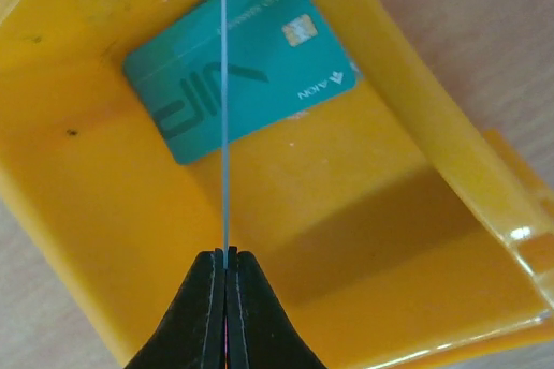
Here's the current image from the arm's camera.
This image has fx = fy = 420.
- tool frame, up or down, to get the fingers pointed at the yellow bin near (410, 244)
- Down.
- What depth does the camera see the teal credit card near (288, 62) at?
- 15.9 centimeters.
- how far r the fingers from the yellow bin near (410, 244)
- 10.1 centimeters.
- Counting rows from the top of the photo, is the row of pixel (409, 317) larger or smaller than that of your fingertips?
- Larger.
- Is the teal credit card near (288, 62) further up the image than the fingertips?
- Yes.
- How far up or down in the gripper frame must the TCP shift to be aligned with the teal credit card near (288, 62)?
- Up by 2.3 centimeters.
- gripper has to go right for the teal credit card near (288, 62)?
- Yes.
